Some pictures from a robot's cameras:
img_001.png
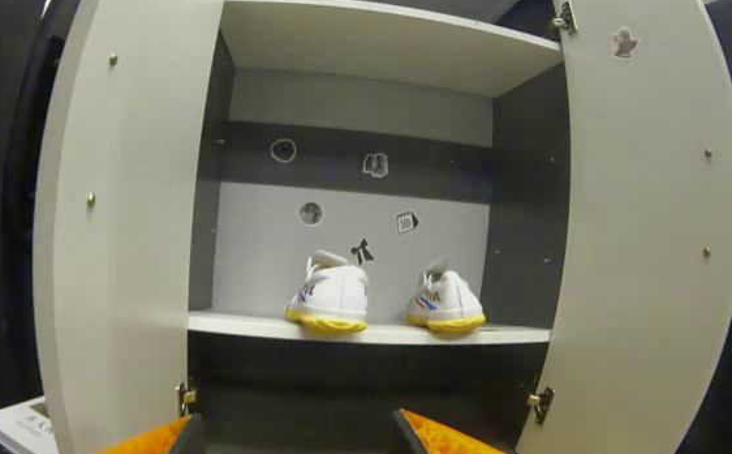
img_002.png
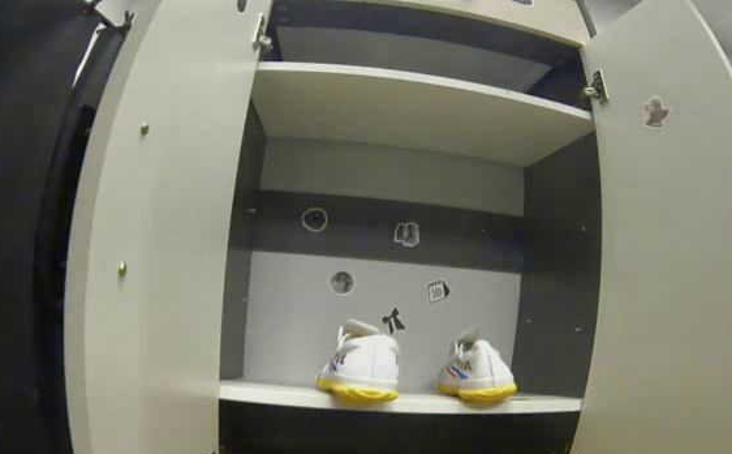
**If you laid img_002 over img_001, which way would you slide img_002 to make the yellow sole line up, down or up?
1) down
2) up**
2) up

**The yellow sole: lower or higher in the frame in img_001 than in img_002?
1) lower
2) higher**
2) higher

